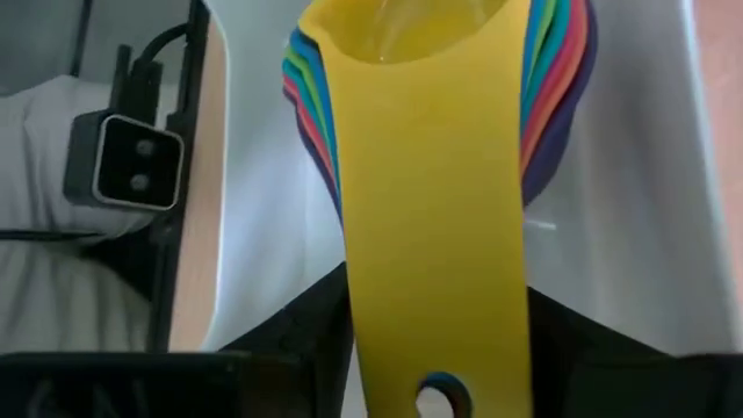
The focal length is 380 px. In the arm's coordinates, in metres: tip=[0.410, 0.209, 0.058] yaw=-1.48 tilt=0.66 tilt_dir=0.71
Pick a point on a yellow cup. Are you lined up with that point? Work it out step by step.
Yellow cup: pixel (424, 92)
Where the gripper would land if lowered vertically: (454, 275)
Error right in the picture ≈ 0.018 m, ignoring height (the point only appears left of the landing spot because of the viewpoint)
Error up in the picture ≈ 0.032 m
Picture right, in the arm's axes = (cos(yaw), sin(yaw)) = (cos(-1.48), sin(-1.48)) = (0.091, -0.996)
Picture up, in the arm's axes = (-sin(yaw), cos(yaw)) = (0.996, 0.091)
Move = error right × picture right + error up × picture up = 0.018 × (0.091, -0.996) + 0.032 × (0.996, 0.091) = (0.034, -0.015) m
New position = tip + move = (0.410, 0.209) + (0.034, -0.015) = (0.444, 0.194) m
Distance to move = √(0.034² + (-0.015)²) = 0.037 m
Lined up (within 0.02 m)? 0.037 ≥ 0.02, so no
